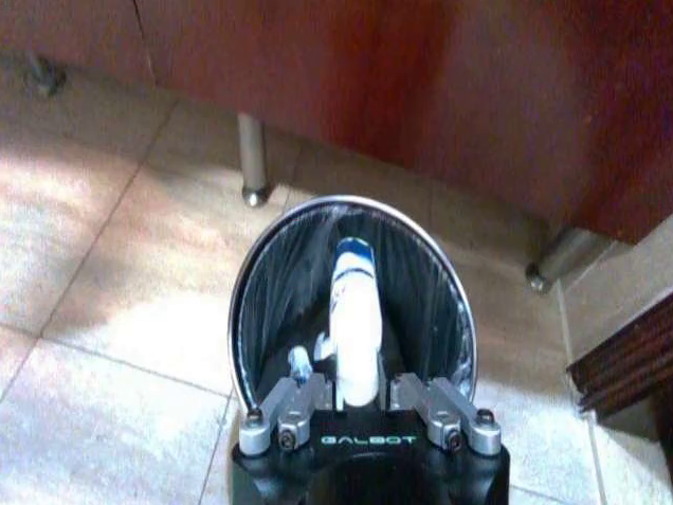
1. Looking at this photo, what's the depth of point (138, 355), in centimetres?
I'd estimate 55.8 centimetres.
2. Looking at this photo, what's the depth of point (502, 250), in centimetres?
I'd estimate 75.8 centimetres.
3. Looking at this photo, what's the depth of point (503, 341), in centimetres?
I'd estimate 65.9 centimetres.
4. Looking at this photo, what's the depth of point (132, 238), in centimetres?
I'd estimate 65.1 centimetres.
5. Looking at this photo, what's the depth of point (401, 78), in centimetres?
I'd estimate 46.1 centimetres.
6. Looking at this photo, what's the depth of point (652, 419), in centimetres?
I'd estimate 54.8 centimetres.
